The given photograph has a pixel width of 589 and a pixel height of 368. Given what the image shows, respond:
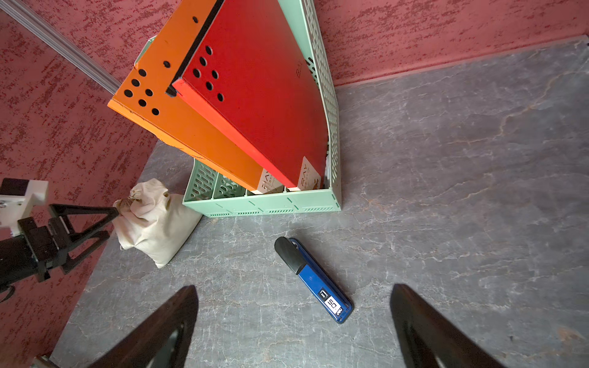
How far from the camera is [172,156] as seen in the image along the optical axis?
69.3cm

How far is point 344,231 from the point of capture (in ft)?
1.248

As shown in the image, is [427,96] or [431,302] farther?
[427,96]

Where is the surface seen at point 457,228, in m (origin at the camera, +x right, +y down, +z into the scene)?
(0.258, 0.070, 0.319)

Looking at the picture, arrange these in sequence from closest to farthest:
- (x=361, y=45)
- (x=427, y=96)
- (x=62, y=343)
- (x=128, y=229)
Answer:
(x=128, y=229), (x=427, y=96), (x=361, y=45), (x=62, y=343)

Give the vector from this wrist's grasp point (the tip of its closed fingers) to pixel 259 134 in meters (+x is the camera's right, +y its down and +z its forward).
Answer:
(-0.041, -0.105, 0.170)

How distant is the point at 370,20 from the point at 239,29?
322 mm

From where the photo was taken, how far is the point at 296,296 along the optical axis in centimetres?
36.3

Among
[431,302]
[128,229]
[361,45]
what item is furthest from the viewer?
[361,45]

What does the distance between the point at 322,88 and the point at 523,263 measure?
0.366 meters

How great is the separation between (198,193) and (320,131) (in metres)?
0.311

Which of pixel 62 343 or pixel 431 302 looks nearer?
pixel 431 302

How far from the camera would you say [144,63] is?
0.802 ft

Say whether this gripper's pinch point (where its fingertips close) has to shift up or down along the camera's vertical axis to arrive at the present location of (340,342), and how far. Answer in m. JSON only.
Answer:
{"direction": "down", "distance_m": 0.179}

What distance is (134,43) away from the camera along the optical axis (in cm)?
55.8

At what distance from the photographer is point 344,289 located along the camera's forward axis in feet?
1.116

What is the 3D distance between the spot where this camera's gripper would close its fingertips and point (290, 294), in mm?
307

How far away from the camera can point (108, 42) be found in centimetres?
57.2

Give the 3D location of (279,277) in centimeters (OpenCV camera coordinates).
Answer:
(-2.2, 17.2, 38.9)

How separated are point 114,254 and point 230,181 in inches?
16.97

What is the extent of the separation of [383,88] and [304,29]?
0.235 m

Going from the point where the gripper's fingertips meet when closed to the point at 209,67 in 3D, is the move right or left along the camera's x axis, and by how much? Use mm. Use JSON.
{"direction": "left", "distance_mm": 82}

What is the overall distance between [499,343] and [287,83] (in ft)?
1.417

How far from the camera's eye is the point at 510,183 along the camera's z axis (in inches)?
12.52

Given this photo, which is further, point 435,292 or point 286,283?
point 286,283

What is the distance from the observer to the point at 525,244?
0.928ft

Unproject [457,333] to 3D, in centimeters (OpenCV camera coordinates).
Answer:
(5.2, 4.4, 6.4)
